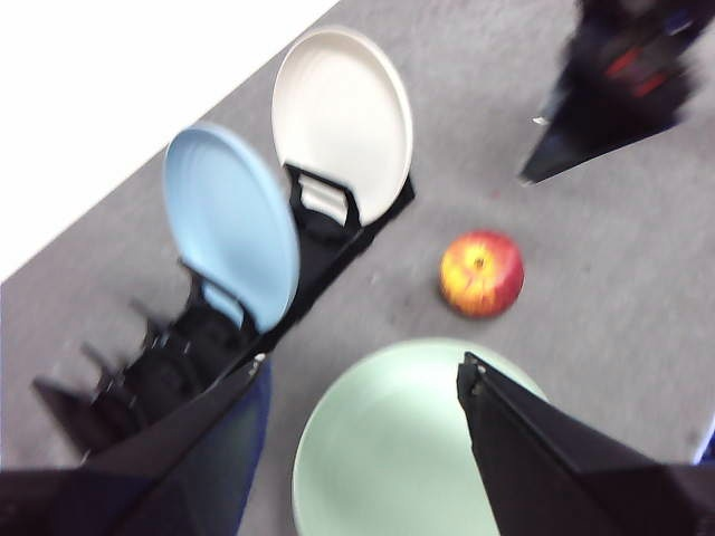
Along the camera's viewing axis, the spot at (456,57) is 74.8 centimeters out.
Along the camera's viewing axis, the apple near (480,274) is 42.1 centimeters out.
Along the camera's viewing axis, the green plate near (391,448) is 41.0 centimeters out.
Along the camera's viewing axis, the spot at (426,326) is 47.7 centimeters out.
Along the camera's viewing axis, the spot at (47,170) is 70.9 centimeters out.
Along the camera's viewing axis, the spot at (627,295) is 44.0 centimeters out.
